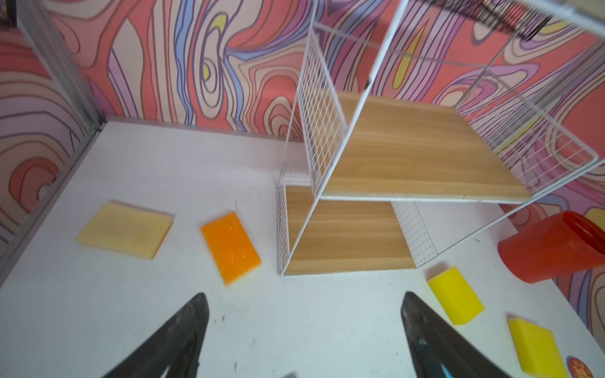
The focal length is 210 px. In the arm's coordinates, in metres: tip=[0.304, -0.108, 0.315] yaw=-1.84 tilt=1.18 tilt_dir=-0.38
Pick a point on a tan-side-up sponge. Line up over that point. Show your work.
Tan-side-up sponge: at (126, 229)
Where the gripper would land: (250, 357)
Offset right in the picture ≈ -0.235 m
Offset up in the picture ≈ 0.163 m
Picture right, in the arm's axes = (cos(yaw), sin(yaw)) = (cos(-1.84), sin(-1.84)) = (-0.266, -0.964)
Picture up, in the arm's axes = (-sin(yaw), cos(yaw)) = (0.964, -0.266)
Move = offset right · picture right + offset up · picture up = -0.235 · (-0.266, -0.964) + 0.163 · (0.964, -0.266) = (0.220, 0.183) m
New position = tip + move = (0.304, -0.108) + (0.220, 0.183) = (0.524, 0.075) m
Length of the move = √(0.220² + 0.183²) = 0.286 m
Lined up to begin with (within 0.02 m)? 0.286 ≥ 0.02, so no
